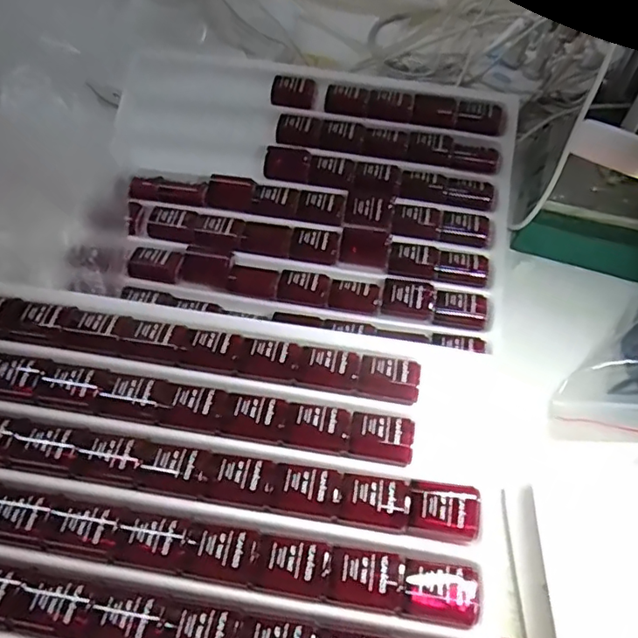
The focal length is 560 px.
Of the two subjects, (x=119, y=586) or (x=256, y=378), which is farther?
(x=256, y=378)

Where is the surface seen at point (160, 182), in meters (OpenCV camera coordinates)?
(-0.147, -0.127, 0.519)

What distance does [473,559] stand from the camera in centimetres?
31.9

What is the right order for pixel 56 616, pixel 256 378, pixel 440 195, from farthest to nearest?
pixel 440 195, pixel 256 378, pixel 56 616

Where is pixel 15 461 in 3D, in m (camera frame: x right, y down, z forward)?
(-0.186, 0.087, 0.343)

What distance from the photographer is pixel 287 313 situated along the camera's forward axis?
45.4 cm

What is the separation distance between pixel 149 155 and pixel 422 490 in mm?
417

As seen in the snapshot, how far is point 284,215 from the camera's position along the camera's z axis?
0.507 metres

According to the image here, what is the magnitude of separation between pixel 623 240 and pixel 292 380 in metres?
0.301

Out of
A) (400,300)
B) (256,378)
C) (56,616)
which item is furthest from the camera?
(400,300)

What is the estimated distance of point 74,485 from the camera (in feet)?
1.109

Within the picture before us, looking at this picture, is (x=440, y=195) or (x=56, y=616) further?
(x=440, y=195)

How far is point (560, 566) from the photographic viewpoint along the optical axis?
1.037ft

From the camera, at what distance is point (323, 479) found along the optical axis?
33.5cm

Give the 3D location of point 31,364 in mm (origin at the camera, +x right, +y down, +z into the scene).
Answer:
(-192, 31, 374)

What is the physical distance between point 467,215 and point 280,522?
0.308 metres

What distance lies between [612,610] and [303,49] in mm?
600

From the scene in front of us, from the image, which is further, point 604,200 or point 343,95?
point 343,95

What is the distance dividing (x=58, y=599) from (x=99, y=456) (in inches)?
3.10

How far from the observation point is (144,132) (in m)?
0.554

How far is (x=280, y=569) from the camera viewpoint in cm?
30.8

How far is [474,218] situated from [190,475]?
0.320 m

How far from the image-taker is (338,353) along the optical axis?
1.243 feet
